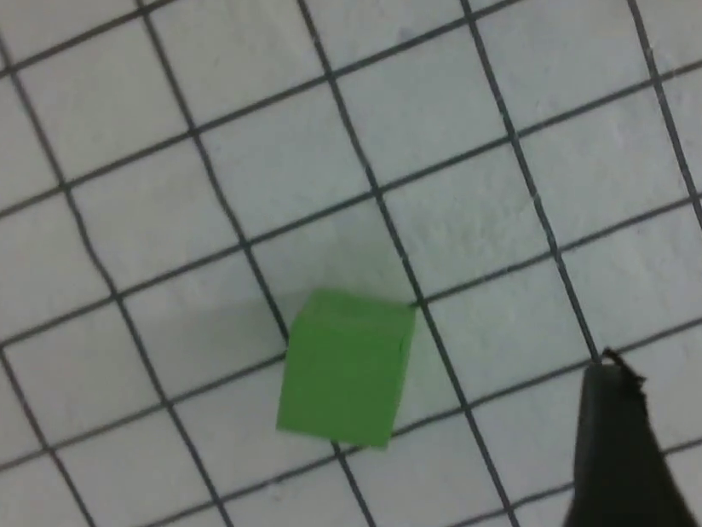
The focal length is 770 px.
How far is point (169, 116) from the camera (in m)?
0.254
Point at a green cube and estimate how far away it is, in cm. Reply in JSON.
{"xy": [352, 332], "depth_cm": 23.0}
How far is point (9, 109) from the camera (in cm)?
25.6
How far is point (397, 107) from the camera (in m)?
0.251
